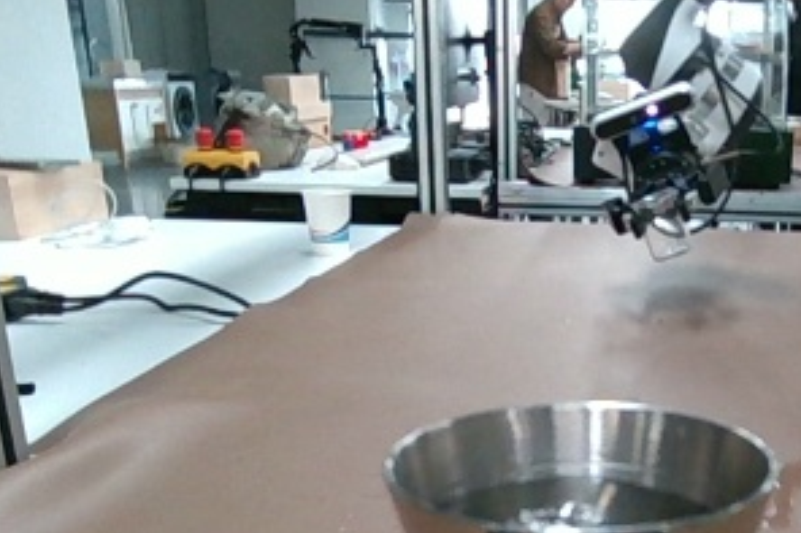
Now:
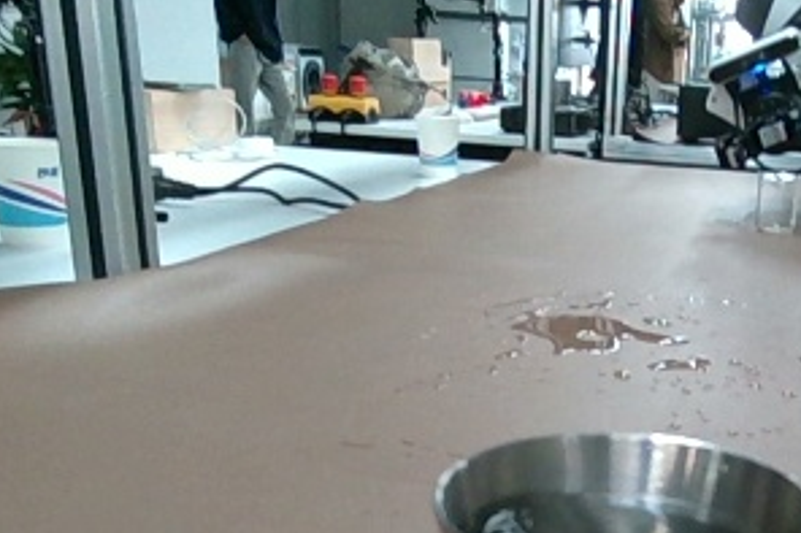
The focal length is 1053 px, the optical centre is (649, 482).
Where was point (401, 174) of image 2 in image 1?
[291, 254]
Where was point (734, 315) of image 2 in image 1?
hidden
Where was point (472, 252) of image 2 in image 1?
[379, 379]
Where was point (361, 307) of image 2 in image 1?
[264, 485]
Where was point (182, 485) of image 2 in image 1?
out of view
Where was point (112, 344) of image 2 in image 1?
out of view
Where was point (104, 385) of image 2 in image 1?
out of view
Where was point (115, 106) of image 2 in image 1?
out of view
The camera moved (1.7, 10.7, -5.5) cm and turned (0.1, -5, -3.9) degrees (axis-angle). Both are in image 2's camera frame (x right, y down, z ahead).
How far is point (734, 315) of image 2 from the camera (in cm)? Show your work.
Match in image 1: hidden, so can't triangulate
Depth ≈ 76.2 cm
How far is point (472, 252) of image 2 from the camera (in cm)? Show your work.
Match in image 1: (379, 379)
Lens distortion: small
Without the rotation = (379, 379) rotated by (-0.1, 5, 3.9) degrees = (482, 368)
Parallax in y = 368 - 252 = 116 px
Pixels from centre = 368 - 482 = -114 px
Depth = (focal length * move down - pixels from centre * move ahead) / parallax = (1053 * 10.7 - (-114) * (-5.5)) / 116 = (11267.1 - 627) / 116 = 10640.1 / 116 = 91.7 cm
